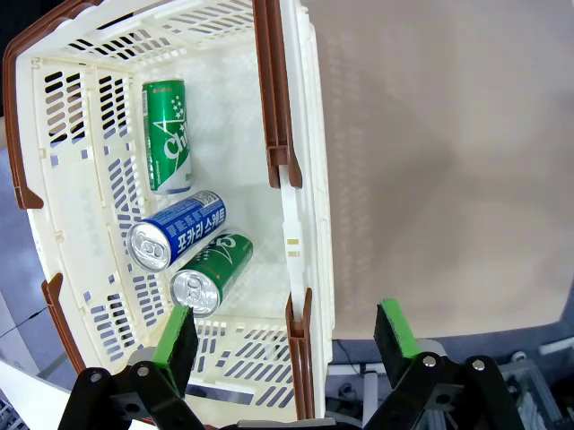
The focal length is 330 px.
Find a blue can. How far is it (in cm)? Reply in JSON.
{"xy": [177, 229], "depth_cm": 29.6}
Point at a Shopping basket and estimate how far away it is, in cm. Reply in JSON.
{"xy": [269, 90], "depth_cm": 15.4}
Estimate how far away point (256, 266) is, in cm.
41.7
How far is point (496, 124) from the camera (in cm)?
30.5
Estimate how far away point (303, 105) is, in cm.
17.8
